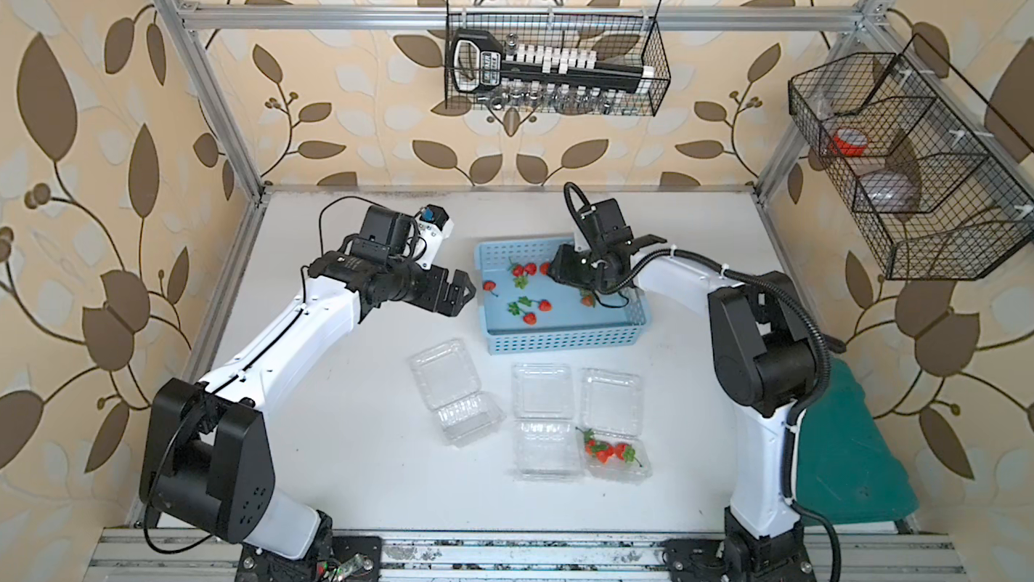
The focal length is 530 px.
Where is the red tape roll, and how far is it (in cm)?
(847, 142), 82.8 cm
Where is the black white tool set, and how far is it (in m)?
(509, 75), 0.874 m
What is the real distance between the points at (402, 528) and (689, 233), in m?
0.848
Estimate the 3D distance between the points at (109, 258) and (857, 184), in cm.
108.0
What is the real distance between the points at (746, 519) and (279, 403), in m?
0.566
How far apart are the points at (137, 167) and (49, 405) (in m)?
0.371
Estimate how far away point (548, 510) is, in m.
0.816
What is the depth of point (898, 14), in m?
0.887
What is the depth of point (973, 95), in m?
0.713
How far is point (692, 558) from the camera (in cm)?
75.6
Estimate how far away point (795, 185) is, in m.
1.178
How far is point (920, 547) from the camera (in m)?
0.786
